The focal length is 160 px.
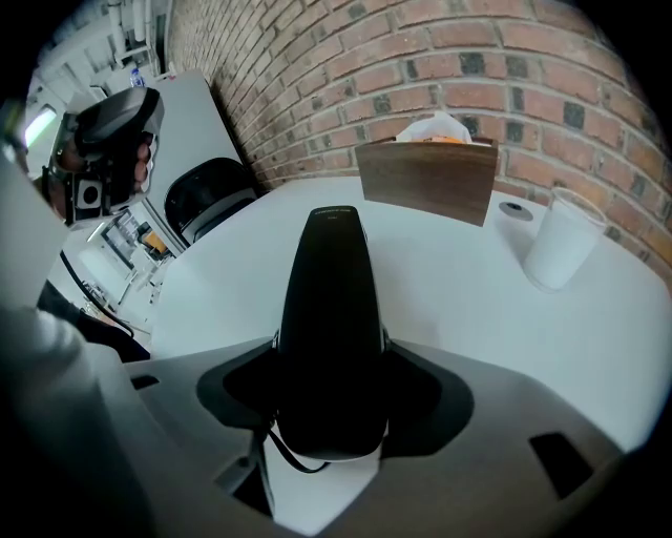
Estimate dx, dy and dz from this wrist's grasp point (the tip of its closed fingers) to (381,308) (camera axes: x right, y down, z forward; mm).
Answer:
(50, -12, 29)

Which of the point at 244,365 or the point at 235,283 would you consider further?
the point at 235,283

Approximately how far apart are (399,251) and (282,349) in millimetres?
154

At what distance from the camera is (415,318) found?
119 millimetres

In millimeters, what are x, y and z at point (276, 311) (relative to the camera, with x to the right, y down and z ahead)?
(-63, 54, 164)

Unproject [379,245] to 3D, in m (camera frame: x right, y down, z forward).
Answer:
(0.057, -0.022, 0.192)

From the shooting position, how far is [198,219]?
23.15 inches

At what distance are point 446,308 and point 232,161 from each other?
0.927 metres

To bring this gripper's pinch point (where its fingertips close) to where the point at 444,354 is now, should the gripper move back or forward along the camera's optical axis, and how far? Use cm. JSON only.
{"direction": "back", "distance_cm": 3.5}

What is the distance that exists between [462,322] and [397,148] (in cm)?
21.6

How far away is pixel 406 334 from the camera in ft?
0.370

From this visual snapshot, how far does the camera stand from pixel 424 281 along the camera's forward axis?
140 mm

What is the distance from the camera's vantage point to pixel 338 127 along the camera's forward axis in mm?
356

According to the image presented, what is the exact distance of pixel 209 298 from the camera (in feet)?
0.695

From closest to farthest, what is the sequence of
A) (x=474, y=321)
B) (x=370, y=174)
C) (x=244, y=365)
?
1. (x=244, y=365)
2. (x=474, y=321)
3. (x=370, y=174)

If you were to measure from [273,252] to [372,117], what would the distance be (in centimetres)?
37.3

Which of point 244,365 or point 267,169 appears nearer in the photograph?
point 244,365

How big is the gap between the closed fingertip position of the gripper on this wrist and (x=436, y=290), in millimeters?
107

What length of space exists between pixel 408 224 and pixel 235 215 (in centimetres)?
57.3

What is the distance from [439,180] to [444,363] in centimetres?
20.1

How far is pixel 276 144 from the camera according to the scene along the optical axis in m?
0.551

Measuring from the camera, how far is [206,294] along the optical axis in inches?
8.75

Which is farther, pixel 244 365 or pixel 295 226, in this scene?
pixel 295 226

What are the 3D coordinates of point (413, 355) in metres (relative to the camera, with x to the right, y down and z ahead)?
(0.044, 0.051, 0.075)

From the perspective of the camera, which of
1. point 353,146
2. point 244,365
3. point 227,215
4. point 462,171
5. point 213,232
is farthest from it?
point 227,215

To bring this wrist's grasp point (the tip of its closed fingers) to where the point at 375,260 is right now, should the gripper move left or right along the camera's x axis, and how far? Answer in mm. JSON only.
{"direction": "right", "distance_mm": 55}

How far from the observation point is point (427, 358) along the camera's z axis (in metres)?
0.070
